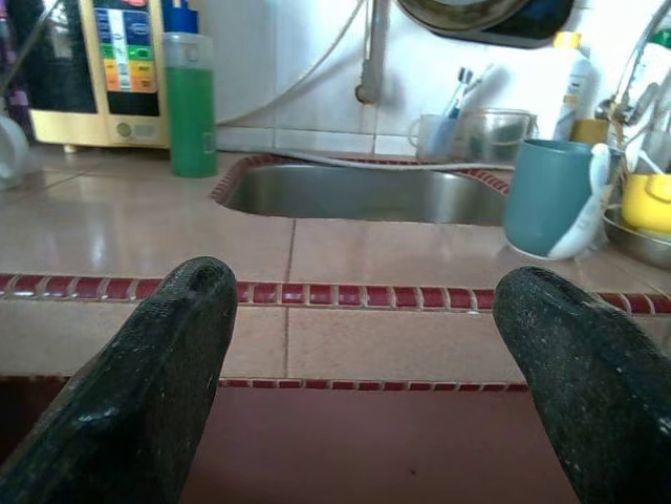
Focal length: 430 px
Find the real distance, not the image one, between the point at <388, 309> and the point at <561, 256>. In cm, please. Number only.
17.7
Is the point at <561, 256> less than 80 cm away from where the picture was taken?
yes
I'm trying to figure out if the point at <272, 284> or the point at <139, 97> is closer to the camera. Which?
point at <272, 284>
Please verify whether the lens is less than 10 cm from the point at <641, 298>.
no
